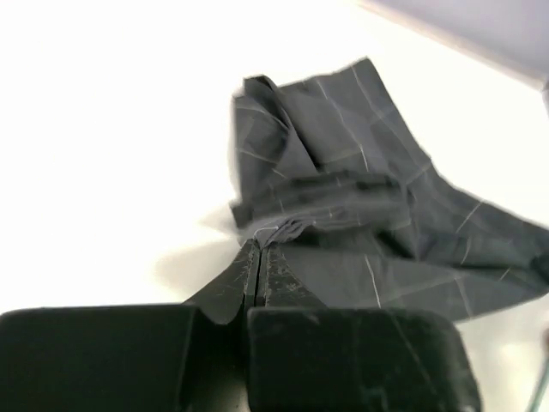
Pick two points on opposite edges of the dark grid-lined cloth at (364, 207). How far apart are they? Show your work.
Actual span ≈ 32.1 cm
Endpoints: (243, 92), (476, 315)
Span in the image = √((476 - 243)² + (315 - 92)²) = 323 px
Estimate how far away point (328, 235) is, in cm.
29.7
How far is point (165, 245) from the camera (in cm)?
27.4
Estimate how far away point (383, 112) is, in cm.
41.0
